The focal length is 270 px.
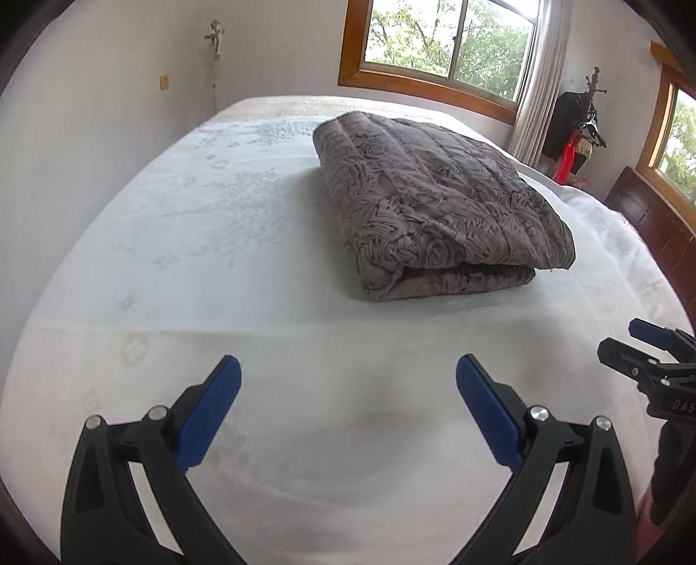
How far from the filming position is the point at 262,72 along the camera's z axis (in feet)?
4.252

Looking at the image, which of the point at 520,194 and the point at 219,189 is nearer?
the point at 520,194

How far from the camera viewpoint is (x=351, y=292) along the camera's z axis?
219 mm

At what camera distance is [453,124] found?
0.853 metres

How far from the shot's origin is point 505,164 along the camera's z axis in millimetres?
253

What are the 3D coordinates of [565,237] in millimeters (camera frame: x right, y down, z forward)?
(220, -51, 205)

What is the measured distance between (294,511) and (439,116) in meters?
1.247

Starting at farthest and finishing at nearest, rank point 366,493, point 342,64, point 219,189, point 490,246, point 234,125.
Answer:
point 342,64 > point 234,125 > point 219,189 > point 490,246 > point 366,493

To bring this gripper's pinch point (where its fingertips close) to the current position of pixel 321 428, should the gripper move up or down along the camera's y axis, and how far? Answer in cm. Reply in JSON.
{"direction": "down", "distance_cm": 5.1}

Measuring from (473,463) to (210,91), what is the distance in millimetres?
1978

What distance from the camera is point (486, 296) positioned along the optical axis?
23.1cm

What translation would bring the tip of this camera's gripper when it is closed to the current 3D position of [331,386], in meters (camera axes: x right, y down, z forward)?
(-0.012, 0.030, 0.036)

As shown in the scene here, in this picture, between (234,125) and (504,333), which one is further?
(234,125)

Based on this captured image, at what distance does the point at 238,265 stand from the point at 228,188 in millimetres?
169

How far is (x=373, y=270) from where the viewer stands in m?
0.197

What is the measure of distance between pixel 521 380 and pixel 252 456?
0.654 ft

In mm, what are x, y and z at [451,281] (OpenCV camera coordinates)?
(86, -5, 214)

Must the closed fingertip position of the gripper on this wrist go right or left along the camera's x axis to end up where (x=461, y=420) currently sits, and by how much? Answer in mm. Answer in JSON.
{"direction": "right", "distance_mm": 76}

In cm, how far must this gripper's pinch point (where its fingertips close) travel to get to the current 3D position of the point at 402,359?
6.8

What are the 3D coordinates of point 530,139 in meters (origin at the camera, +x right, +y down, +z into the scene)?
(1.441, -1.174, 1.528)

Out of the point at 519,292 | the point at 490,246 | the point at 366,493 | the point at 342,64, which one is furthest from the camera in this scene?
the point at 342,64

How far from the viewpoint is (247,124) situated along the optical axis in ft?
1.911

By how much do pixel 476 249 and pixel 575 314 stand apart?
0.589 ft

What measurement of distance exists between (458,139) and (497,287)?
0.627ft

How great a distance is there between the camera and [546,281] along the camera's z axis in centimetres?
25.8

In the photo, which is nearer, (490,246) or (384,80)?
(490,246)

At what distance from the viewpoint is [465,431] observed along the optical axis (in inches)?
5.94
